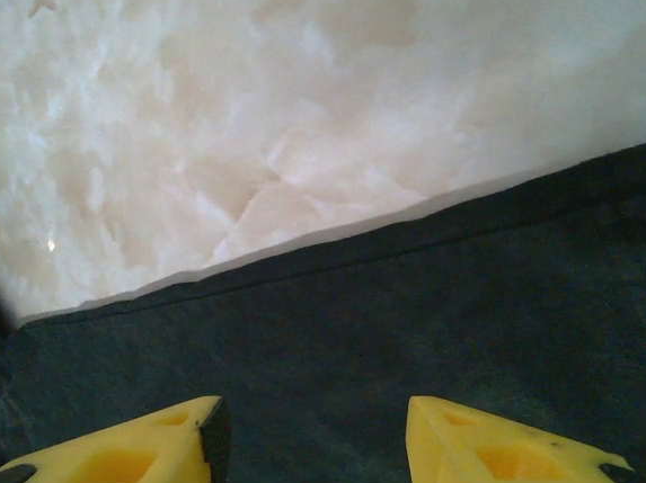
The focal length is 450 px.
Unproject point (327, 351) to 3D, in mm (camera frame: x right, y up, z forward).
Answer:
(2, -45, 180)

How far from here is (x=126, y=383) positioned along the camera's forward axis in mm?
264

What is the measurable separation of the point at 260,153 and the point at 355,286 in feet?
0.217

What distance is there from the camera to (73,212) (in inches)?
10.34

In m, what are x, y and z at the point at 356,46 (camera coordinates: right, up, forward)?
(0.011, 0.066, 0.151)

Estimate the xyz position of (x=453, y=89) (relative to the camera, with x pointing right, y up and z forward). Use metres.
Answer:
(0.040, 0.047, 0.137)

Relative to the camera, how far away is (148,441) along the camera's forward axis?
0.229 ft

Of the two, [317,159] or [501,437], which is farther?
[317,159]

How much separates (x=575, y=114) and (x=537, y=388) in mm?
83

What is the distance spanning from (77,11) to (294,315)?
19.2cm

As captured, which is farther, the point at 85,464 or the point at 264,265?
the point at 264,265

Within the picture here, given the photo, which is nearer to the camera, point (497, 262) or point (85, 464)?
point (85, 464)

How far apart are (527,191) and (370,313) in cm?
6.8

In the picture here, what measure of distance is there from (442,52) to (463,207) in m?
0.048

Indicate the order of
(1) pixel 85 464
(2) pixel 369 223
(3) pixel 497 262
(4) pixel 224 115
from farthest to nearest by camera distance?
(4) pixel 224 115, (2) pixel 369 223, (3) pixel 497 262, (1) pixel 85 464

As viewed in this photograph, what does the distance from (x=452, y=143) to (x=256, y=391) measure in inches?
5.53

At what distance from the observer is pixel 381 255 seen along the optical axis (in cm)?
15.8

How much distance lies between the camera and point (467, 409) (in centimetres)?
8.2

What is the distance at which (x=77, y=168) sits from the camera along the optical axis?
25.2 cm

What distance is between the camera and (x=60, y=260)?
0.925ft

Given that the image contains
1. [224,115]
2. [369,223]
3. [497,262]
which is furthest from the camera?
[224,115]

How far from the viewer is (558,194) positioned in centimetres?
12.7

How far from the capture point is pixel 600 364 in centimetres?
12.9
